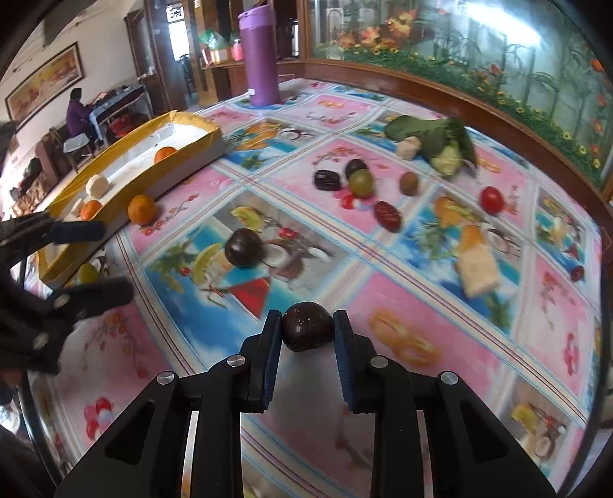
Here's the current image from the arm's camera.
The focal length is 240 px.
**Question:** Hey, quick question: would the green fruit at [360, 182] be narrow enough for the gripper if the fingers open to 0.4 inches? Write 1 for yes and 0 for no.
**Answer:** 0

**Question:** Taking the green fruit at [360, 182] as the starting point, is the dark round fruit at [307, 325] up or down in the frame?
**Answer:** Down.

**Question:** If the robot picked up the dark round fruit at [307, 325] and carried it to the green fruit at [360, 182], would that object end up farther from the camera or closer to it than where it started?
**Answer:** Farther.

